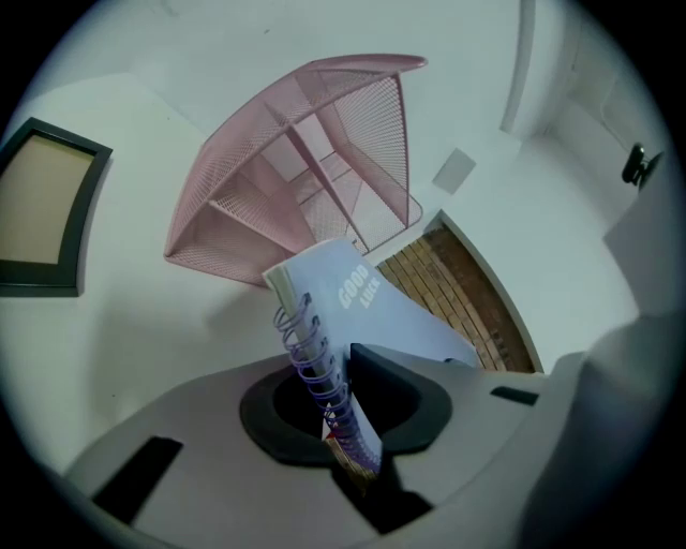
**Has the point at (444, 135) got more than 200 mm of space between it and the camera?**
Yes.

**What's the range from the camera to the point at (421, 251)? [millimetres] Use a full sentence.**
Seen from the camera, the point at (421, 251) lies at a depth of 879 mm.

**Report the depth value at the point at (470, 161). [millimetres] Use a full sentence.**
Looking through the camera, the point at (470, 161) is about 562 mm away.

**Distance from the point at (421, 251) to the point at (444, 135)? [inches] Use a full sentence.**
The distance of the point at (444, 135) from the point at (421, 251) is about 23.8 in.

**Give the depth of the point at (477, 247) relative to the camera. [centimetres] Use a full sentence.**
Measured from the camera, the point at (477, 247) is 64.5 cm away.

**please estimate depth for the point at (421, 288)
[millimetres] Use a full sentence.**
The distance from the camera to the point at (421, 288) is 828 mm.

